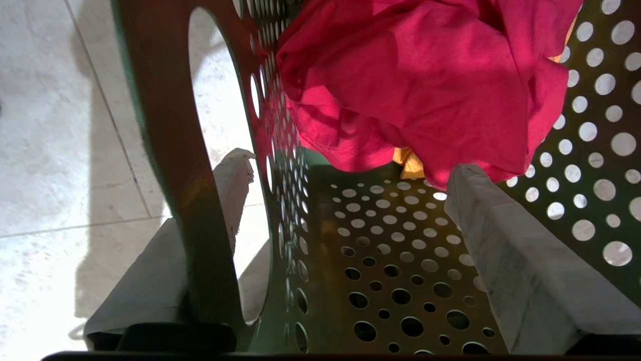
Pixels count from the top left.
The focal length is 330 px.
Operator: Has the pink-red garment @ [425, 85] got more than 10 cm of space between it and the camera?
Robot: yes
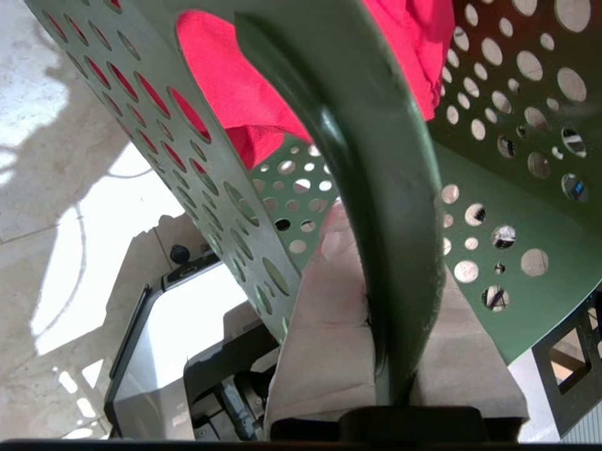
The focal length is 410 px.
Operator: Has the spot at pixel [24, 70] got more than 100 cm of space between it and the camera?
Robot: no
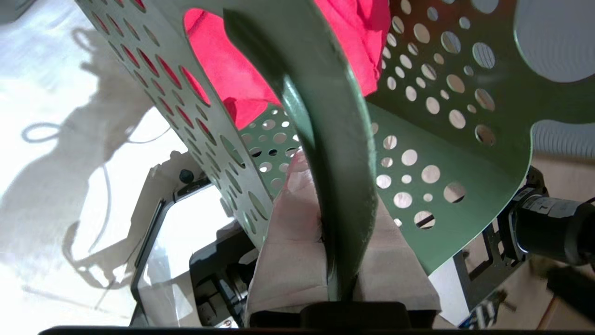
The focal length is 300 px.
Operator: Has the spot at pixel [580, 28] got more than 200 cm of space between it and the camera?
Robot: no
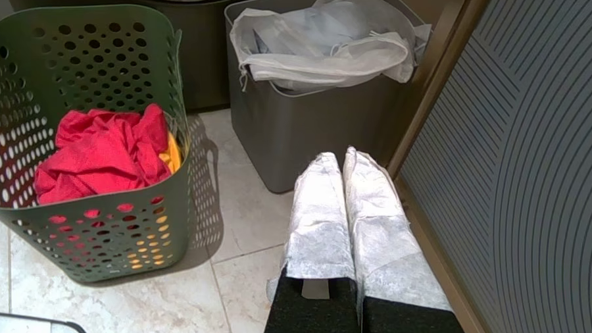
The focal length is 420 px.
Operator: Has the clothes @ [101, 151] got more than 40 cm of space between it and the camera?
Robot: yes
